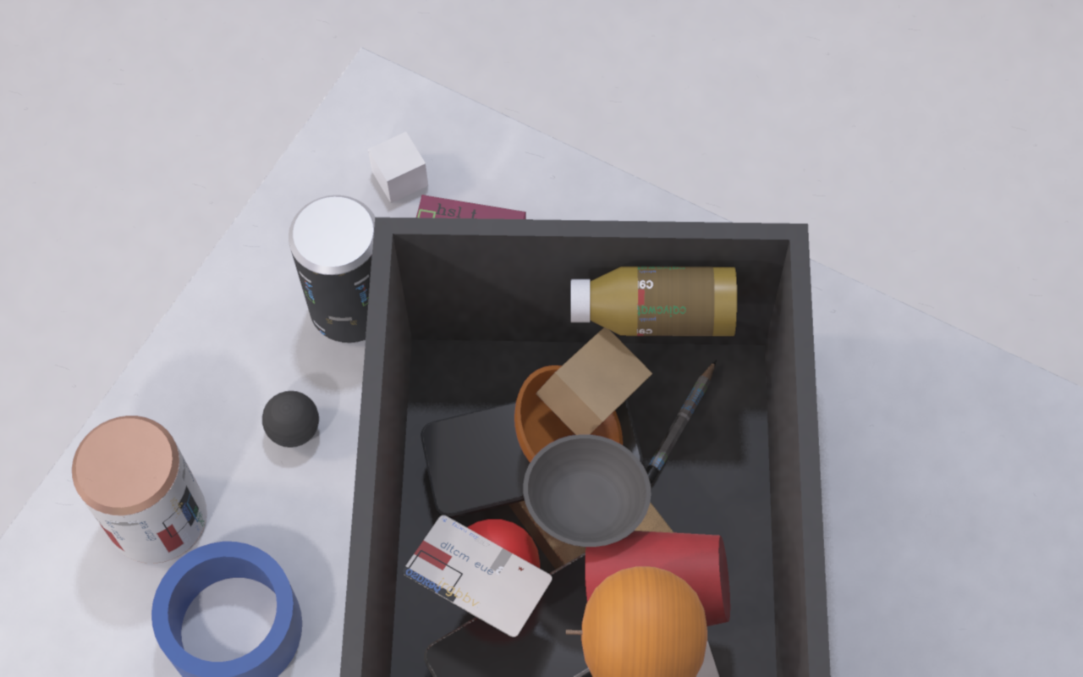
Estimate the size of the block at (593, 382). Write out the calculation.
Actual size ≈ 6.9 cm
Edge pixels: (558, 417), (627, 349)
Size in pixels = √((627 − 558)² + (417 − 349)²) = 97 px
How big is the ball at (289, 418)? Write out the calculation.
Actual size ≈ 4.2 cm
Edge pixels: (270, 438), (310, 398)
Size in pixels = √((310 − 270)² + (438 − 398)²) = 57 px
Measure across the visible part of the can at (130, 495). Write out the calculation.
Actual size ≈ 7.1 cm
Edge pixels: (97, 520), (183, 458)
Size in pixels = √((183 − 97)² + (520 − 458)²) = 106 px
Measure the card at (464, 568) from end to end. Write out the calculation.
Actual size ≈ 8.5 cm
Edge pixels: (421, 543), (533, 607)
Size in pixels = √((533 − 421)² + (607 − 543)²) = 129 px
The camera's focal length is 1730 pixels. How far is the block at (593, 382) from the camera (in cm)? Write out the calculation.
Depth = focal length × actual size / size in pixels = 1730 × 6.9 / 97 = 123.1 cm
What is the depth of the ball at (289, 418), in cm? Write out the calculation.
Depth = focal length × actual size / size in pixels = 1730 × 4.2 / 57 = 127.5 cm
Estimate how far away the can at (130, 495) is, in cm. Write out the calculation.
Depth = focal length × actual size / size in pixels = 1730 × 7.1 / 106 = 115.9 cm
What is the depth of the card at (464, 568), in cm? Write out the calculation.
Depth = focal length × actual size / size in pixels = 1730 × 8.5 / 129 = 114.0 cm
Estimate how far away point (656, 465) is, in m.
1.285
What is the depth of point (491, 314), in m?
1.301
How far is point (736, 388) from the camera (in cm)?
132.1
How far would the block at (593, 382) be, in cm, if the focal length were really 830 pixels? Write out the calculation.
Depth = focal length × actual size / size in pixels = 830 × 6.9 / 97 = 59.0 cm
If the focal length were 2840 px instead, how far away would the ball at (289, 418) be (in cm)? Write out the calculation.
Depth = focal length × actual size / size in pixels = 2840 × 4.2 / 57 = 209.3 cm
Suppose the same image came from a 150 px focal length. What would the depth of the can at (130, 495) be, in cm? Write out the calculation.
Depth = focal length × actual size / size in pixels = 150 × 7.1 / 106 = 10.0 cm
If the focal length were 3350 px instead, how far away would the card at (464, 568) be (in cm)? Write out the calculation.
Depth = focal length × actual size / size in pixels = 3350 × 8.5 / 129 = 220.7 cm
